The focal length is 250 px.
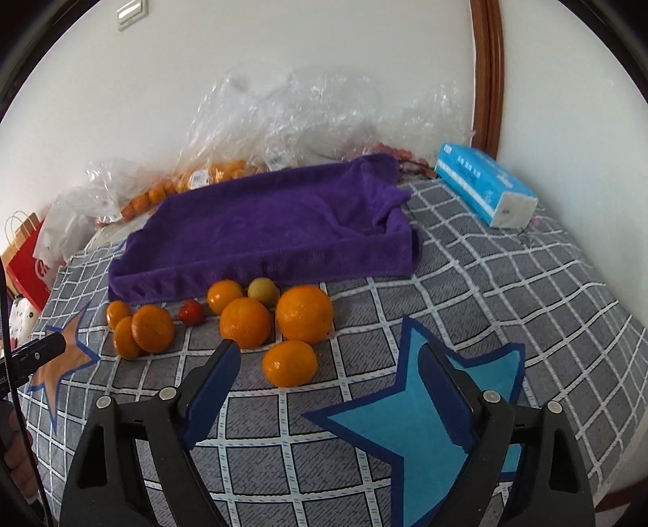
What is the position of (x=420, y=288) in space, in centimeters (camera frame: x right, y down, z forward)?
(8.0, 1.1, 20.9)

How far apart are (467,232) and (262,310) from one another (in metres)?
0.231

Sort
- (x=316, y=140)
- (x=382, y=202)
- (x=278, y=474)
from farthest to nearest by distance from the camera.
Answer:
(x=316, y=140) → (x=382, y=202) → (x=278, y=474)

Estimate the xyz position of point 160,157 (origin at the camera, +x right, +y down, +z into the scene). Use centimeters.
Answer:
(-39.5, -27.8, 44.0)

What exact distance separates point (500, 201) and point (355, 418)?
0.274 metres

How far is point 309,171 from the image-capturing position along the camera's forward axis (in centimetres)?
35.6

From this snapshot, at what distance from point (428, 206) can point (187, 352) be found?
322mm

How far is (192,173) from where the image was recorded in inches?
16.28

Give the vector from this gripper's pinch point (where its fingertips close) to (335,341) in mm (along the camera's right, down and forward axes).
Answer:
(4, 12, 53)

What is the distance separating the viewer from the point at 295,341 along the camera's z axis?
0.160 meters

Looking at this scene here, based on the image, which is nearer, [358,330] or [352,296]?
[358,330]

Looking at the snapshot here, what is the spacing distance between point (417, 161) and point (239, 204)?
313mm

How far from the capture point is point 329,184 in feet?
1.173

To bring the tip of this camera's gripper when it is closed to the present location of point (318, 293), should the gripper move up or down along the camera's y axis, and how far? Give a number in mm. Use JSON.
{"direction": "up", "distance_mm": 25}

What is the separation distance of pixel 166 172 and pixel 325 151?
14.61 inches

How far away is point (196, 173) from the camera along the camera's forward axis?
0.410m

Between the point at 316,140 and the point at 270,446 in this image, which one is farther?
the point at 316,140

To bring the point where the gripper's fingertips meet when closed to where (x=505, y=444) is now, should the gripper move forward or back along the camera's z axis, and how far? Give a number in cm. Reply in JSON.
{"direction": "back", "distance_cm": 8.6}

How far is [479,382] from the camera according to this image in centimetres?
14.1

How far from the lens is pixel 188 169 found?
0.411m

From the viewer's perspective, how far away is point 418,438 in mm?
122

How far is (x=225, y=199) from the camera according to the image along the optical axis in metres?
0.352

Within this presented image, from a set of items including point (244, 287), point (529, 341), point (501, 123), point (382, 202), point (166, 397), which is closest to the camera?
point (166, 397)

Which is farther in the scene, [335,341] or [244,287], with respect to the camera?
[244,287]

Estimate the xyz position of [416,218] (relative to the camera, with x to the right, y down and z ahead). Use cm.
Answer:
(11.0, -7.3, 29.5)

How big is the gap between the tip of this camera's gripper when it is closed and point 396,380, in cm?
6.2

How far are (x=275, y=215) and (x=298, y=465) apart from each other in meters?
0.281
